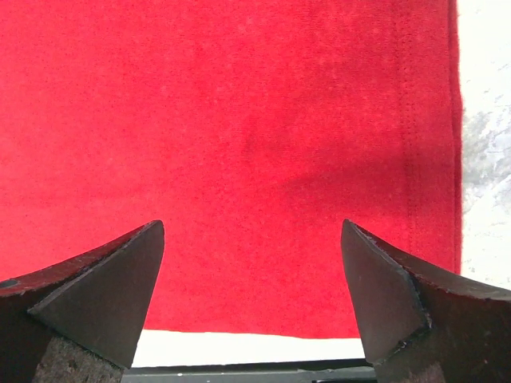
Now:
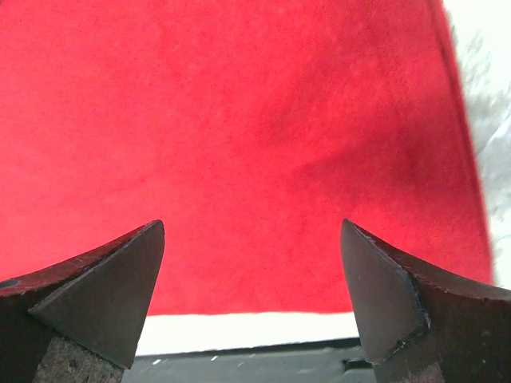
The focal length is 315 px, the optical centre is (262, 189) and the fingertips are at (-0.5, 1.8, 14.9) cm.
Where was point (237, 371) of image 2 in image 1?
out of view
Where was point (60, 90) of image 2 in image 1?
[64, 87]
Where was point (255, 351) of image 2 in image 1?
[226, 369]
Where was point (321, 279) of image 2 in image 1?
[304, 304]
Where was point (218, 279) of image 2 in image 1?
[203, 297]
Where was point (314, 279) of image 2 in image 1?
[298, 304]
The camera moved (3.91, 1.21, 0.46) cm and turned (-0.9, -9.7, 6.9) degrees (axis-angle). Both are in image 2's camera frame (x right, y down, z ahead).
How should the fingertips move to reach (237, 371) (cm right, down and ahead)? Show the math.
Match in image 1: out of view, so can't triangulate
Estimated depth ≈ 27.7 cm
Right of the camera ≈ -2.2 cm
Down from the camera ≈ 16.2 cm
From the fingertips = (right, down, depth) - fingertips = (-2.2, 16.2, 27.7) - (-0.5, 1.8, 14.9) = (-1.7, 14.4, 12.8) cm
Between the fingers? no
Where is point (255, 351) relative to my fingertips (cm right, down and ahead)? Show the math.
Match in image 1: (226, 369)
Lens distortion: small
With the camera's turn undone = (226, 369) rotated by (0.9, 9.7, -6.9) degrees = (301, 362)
Parallax in x = 301 - 255 = 46 px
Pixels from centre = 301 - 262 = 39 px
Depth = (focal length * move right - pixels from centre * move ahead) / parallax = (315 * 3.91 - 39 * 0.46) / 46 = (1231.65 - 17.94) / 46 = 1213.71 / 46 = 26.4 cm
Right of the camera = (x - centre x) * depth / focal length = (255 - 262) * 26.4 / 315 = -0.6 cm
Down from the camera = (y - centre y) * depth / focal length = (351 - 189) * 26.4 / 315 = 13.6 cm
From the fingertips = (right, down, depth) - fingertips = (-0.6, 13.6, 26.4) - (-0.5, 1.8, 14.9) = (-0.1, 11.8, 11.5) cm
Between the fingers? no
